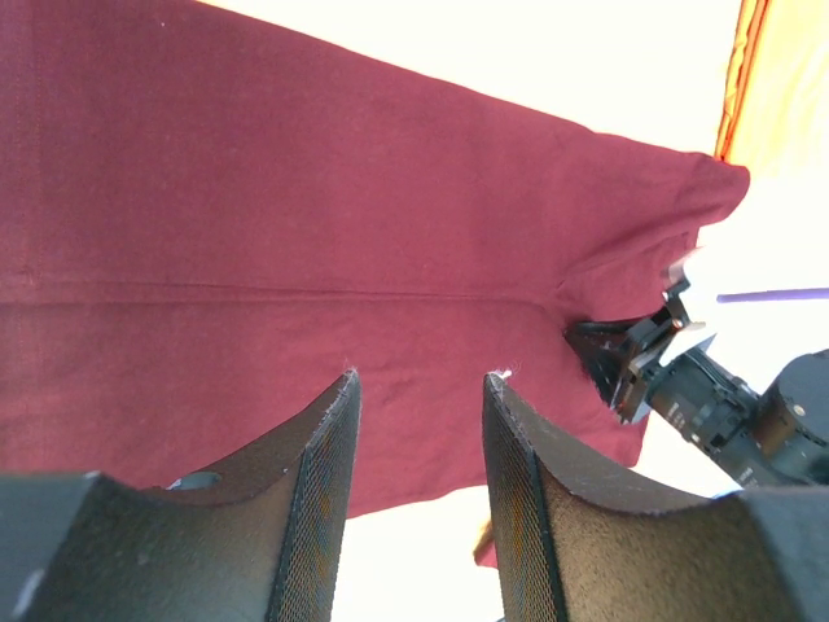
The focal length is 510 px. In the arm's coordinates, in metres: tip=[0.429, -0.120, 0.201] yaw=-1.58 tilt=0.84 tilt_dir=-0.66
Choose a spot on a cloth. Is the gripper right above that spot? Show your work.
Cloth: at (254, 210)
Spot straight below the gripper: (245, 288)
Offset right in the image ≈ 0.008 m
Offset up in the image ≈ 0.045 m
Image right, in the arm's axes = (cos(yaw), sin(yaw)) = (cos(-1.58), sin(-1.58)) = (-0.009, -1.000)
Image up, in the arm's axes = (-sin(yaw), cos(yaw)) = (1.000, -0.009)
Move = offset right × image right + offset up × image up = 0.008 × (-0.009, -1.000) + 0.045 × (1.000, -0.009) = (0.045, -0.008) m
Target = tip + move = (0.429, -0.120) + (0.045, -0.008) = (0.474, -0.128) m
Length of the move = √(0.045² + (-0.008)²) = 0.046 m
Lined up (within 0.02 m)? 0.046 ≥ 0.02, so no
